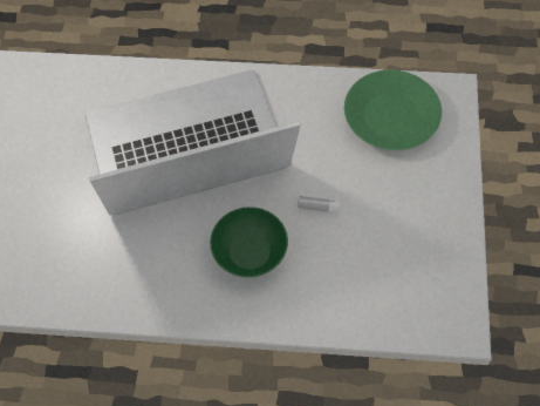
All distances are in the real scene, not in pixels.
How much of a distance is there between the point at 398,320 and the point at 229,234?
317 millimetres

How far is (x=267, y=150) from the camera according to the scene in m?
1.306

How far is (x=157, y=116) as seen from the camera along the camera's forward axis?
1480 mm

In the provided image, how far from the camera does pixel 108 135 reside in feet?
4.798

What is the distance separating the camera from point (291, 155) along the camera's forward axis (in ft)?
4.495

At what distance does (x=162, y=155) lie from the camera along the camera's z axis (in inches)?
56.65

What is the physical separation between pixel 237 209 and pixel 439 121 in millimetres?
404

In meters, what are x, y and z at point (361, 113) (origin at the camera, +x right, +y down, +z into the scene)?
(0.168, -0.165, 1.482)

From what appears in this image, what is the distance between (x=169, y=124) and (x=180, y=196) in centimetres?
14.8

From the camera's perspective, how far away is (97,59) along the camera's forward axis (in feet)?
5.123

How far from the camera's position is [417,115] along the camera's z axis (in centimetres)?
148.0

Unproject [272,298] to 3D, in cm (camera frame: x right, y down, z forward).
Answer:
(0.4, 15.7, 131.8)

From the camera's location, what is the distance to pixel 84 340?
89.20 inches

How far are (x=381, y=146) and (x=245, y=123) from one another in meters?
0.249

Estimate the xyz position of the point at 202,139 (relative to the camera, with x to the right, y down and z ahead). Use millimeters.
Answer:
(-123, -115, 1454)

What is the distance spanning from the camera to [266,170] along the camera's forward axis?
4.637 feet

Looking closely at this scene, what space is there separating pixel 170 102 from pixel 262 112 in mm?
173

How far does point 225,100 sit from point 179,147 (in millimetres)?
130
